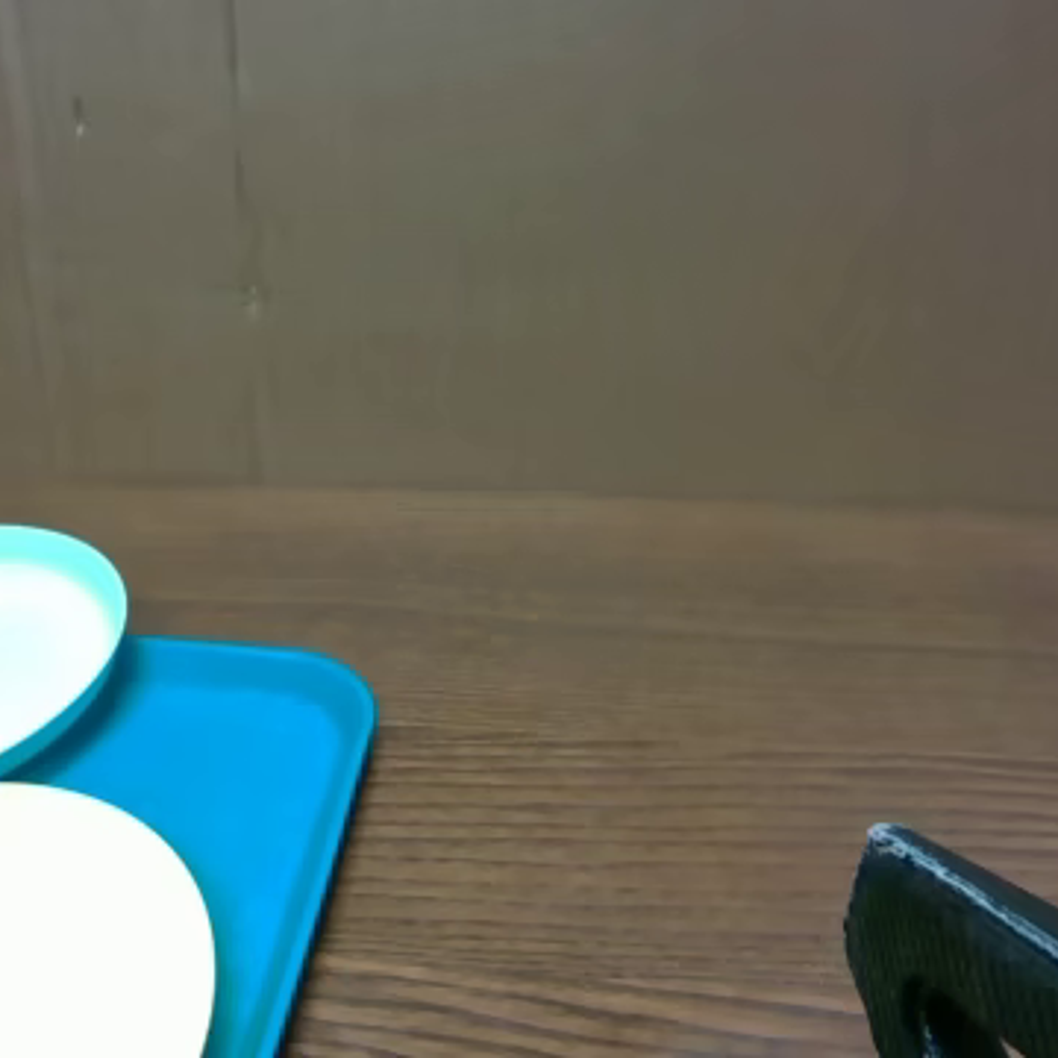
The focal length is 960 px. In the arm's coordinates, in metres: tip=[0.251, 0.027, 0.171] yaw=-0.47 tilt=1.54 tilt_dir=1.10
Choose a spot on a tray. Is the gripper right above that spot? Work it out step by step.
Tray: pixel (295, 747)
Going straight down, the gripper lands: below the picture
Error right in the picture ≈ -0.042 m
Error up in the picture ≈ 0.239 m
Picture right, in the arm's axes = (cos(yaw), sin(yaw)) = (cos(-0.47), sin(-0.47)) = (0.892, -0.453)
Picture up, in the arm's axes = (-sin(yaw), cos(yaw)) = (0.453, 0.892)
Move = error right * picture right + error up * picture up = -0.042 * (0.892, -0.453) + 0.239 * (0.453, 0.892) = (0.071, 0.232) m
Goal = tip + move = (0.251, 0.027) + (0.071, 0.232) = (0.322, 0.259) m
Length of the move = sqrt(0.071^2 + 0.232^2) = 0.243 m
Lined up (within 0.02 m)? 0.243 >= 0.02, so no
